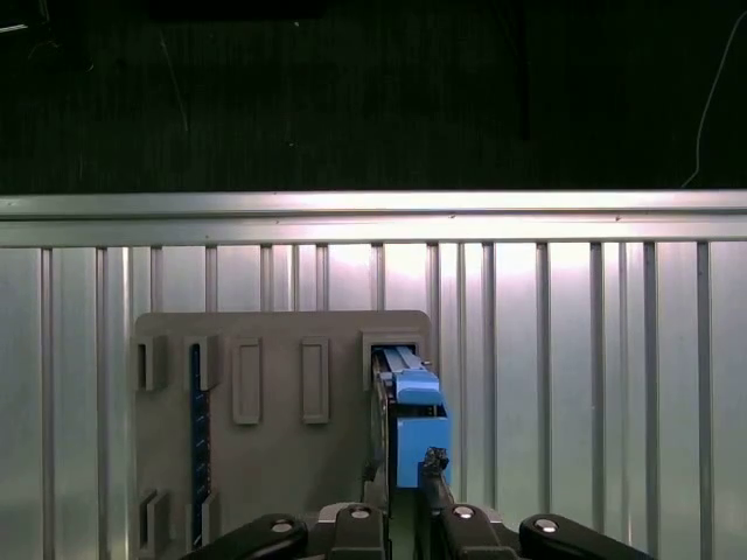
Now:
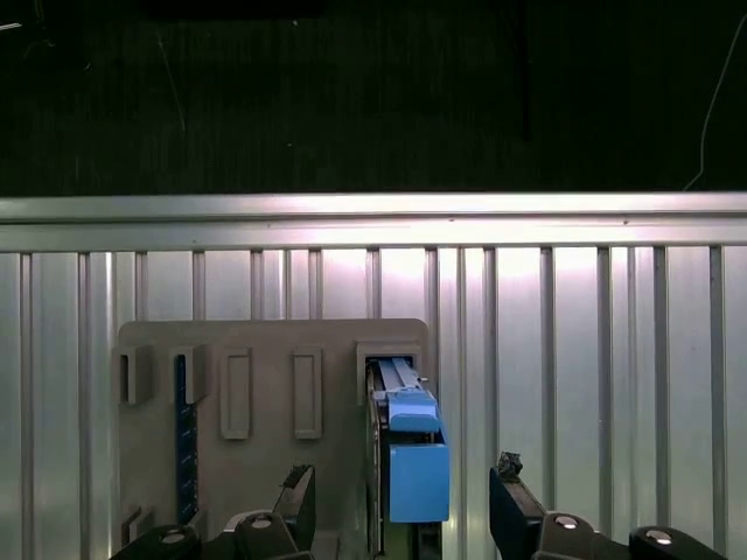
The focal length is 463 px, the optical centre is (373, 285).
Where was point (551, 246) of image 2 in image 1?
[546, 242]
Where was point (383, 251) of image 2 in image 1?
[386, 246]
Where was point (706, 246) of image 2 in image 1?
[694, 242]
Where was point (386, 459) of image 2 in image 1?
[394, 431]
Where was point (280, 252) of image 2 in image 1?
[289, 247]
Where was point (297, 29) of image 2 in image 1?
[298, 30]
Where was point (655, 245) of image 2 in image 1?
[645, 241]
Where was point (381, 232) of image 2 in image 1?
[384, 228]
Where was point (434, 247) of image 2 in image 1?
[436, 243]
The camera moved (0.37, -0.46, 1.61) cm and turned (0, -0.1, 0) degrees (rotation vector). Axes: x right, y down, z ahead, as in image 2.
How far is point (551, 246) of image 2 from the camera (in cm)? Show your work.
Same point in image 1: (546, 242)
Lens distortion: small
Without the rotation = (546, 242) rotated by (0, 0.1, 0) degrees = (547, 242)
Shift in x = 547 - 551 = -4 px, too small to triangulate
Depth by eye: about 31.7 cm
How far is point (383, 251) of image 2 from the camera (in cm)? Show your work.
Same point in image 1: (386, 246)
Lens distortion: small
Without the rotation = (386, 246) rotated by (0, 0.1, 0) degrees = (387, 246)
Shift in y = 246 - 251 = -5 px, too small to triangulate
Depth by eye: about 31.5 cm
